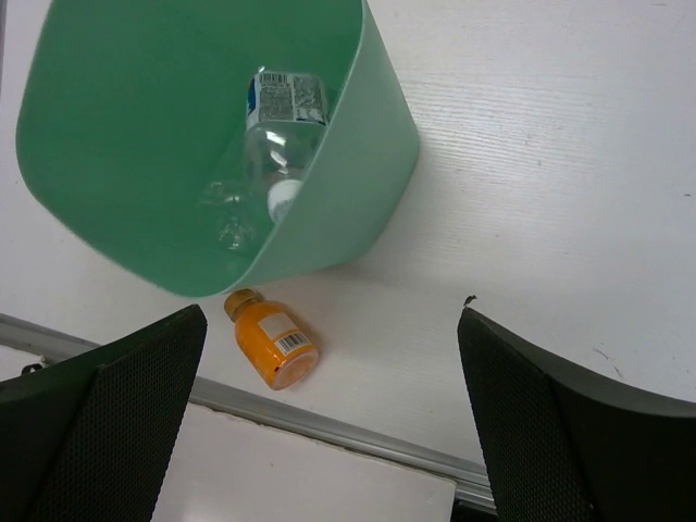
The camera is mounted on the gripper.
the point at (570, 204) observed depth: 40.2 centimeters
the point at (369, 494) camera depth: 47.4 centimeters
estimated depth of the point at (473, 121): 42.8 centimeters
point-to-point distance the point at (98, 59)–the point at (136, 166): 8.2 centimeters
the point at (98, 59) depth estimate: 29.9 centimeters
